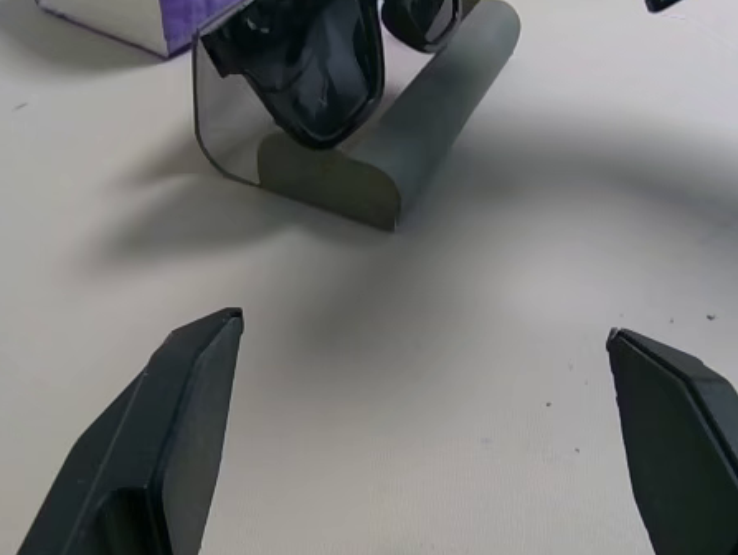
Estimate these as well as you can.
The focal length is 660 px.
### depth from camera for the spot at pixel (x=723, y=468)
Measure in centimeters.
8.4 centimeters

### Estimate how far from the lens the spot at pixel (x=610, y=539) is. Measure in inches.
6.7 inches

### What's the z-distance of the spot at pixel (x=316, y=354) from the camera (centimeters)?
20.6 centimeters

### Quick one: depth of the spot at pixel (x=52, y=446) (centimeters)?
17.6 centimeters

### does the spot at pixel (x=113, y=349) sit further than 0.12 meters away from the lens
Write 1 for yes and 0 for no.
1

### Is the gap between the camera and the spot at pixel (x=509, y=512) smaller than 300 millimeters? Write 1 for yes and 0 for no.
1

